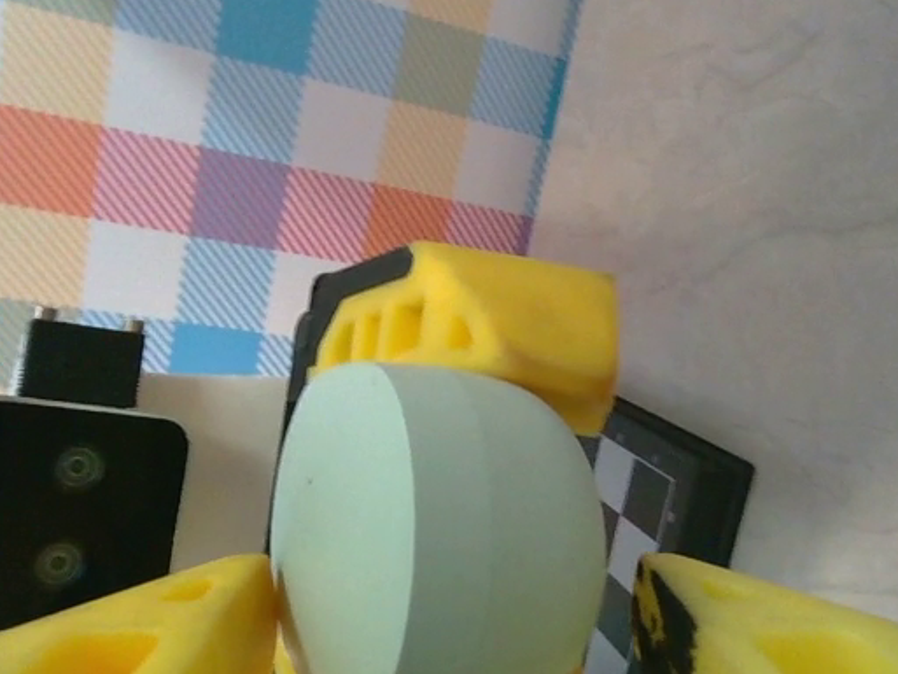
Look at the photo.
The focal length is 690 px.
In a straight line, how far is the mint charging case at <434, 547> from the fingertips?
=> Distance is 0.031 m.
